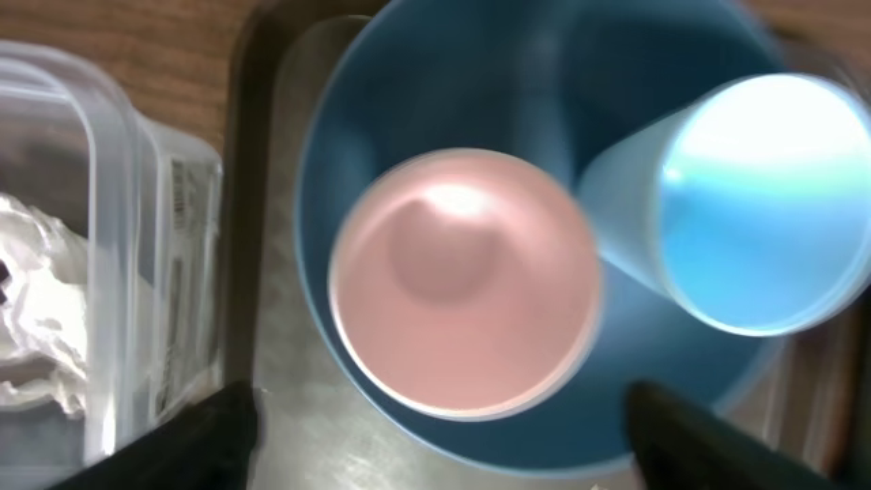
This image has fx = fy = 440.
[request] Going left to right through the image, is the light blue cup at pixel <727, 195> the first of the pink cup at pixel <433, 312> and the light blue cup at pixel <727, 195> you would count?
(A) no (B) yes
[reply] A
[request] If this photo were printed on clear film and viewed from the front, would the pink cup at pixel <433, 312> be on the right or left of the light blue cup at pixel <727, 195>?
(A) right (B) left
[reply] B
